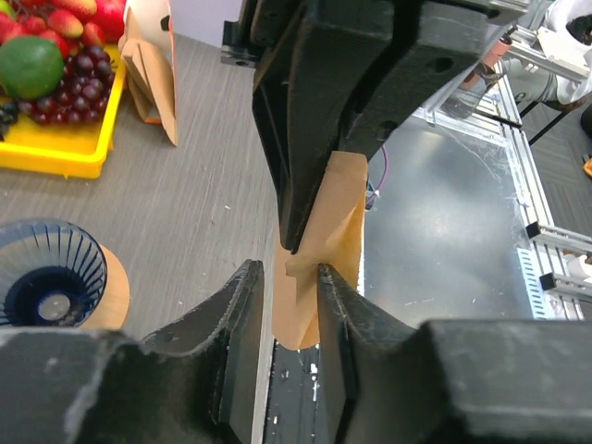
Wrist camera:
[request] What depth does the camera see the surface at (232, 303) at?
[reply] The distance between the camera and the surface at (232, 303) comes out to 3.8 in.
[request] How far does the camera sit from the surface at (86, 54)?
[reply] From the viewpoint of this photo, the surface at (86, 54) is 20.1 in away.
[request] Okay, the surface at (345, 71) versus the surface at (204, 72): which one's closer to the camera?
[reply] Between the surface at (345, 71) and the surface at (204, 72), the one that comes first in depth is the surface at (345, 71).
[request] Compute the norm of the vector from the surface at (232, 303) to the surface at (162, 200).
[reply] The real-world distance between the surface at (232, 303) and the surface at (162, 200) is approximately 18.3 in.
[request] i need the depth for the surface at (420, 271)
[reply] Along the camera's viewing axis, the surface at (420, 271) is 24.0 in out.
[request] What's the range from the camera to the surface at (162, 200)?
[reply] The range from the camera to the surface at (162, 200) is 20.6 in.
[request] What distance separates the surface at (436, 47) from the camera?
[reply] The surface at (436, 47) appears at a camera distance of 3.8 in.
